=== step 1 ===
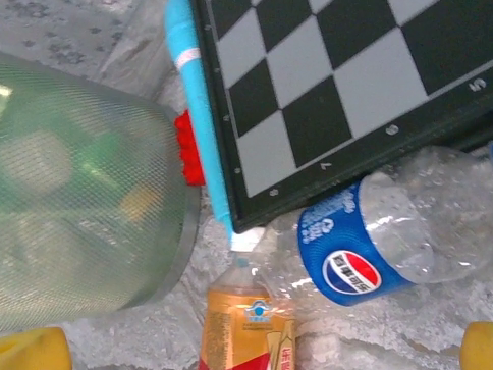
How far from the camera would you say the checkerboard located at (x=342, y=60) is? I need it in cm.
Approximately 20.7cm.
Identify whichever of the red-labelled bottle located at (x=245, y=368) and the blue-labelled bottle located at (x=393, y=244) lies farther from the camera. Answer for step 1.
The red-labelled bottle.
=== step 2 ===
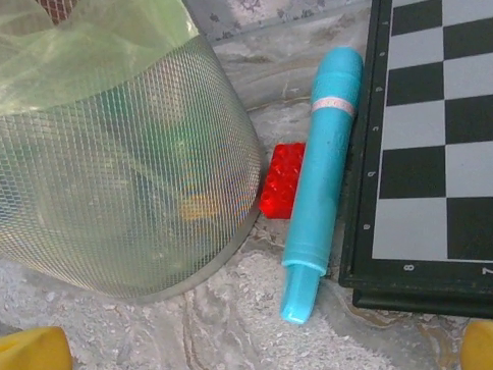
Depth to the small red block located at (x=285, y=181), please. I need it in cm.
Approximately 32.0cm.
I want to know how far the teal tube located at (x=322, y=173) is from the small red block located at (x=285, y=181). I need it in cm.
Approximately 3.8cm.
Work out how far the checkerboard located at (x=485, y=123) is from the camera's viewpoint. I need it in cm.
Approximately 24.7cm.
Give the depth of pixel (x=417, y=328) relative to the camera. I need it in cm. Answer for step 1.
Approximately 20.5cm.
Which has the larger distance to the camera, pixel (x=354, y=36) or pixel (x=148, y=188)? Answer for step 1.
Pixel (x=148, y=188).
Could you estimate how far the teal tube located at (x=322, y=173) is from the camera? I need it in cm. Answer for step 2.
Approximately 29.2cm.
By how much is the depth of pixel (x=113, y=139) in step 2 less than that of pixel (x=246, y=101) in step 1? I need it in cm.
5.0cm.
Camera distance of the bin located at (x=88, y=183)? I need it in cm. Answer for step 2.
Approximately 21.8cm.
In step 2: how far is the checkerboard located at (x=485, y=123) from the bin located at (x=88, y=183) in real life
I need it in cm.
Approximately 24.2cm.
